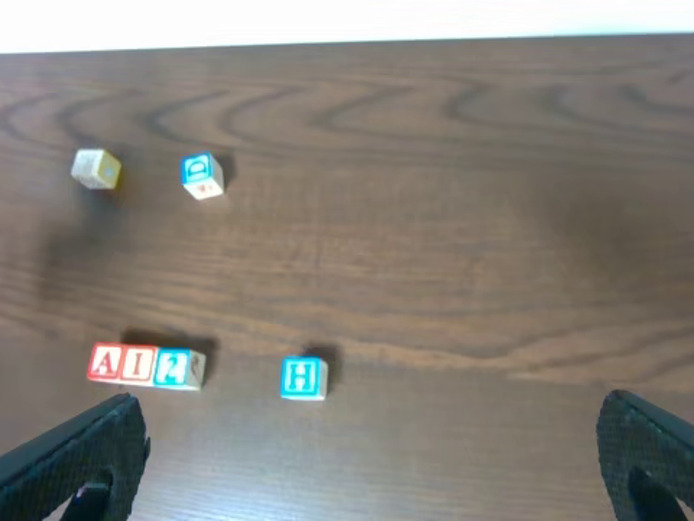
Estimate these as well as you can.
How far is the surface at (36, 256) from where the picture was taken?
roughly 19.2 in

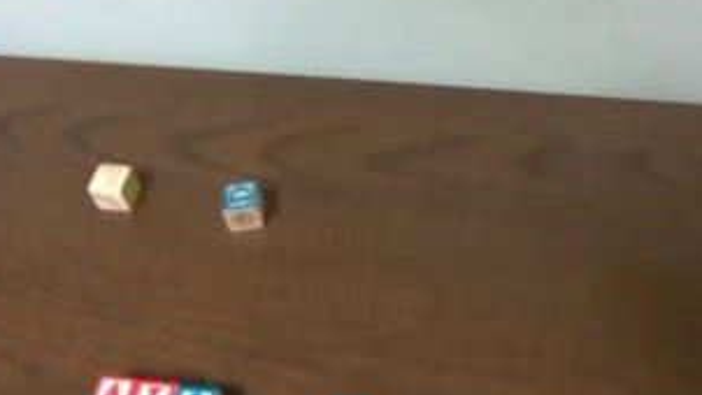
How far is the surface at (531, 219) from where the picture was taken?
roughly 25.1 in

